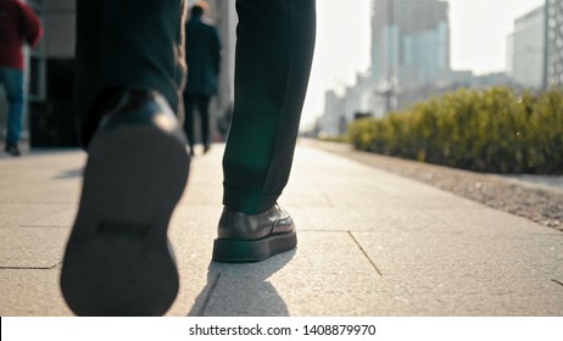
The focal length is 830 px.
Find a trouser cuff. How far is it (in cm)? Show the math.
Location: (247, 201)
Opposite edges: (223, 197), (274, 203)
Size in pixels = √((274 − 223)² + (203 − 197)²) = 51 px
Actual size ≈ 15.0 cm
Distance = focal length × actual size / size in pixels = 830 × 15.0 / 51 = 244.1 cm
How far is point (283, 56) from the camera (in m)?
2.359
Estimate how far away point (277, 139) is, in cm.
237.6
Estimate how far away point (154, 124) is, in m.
2.003
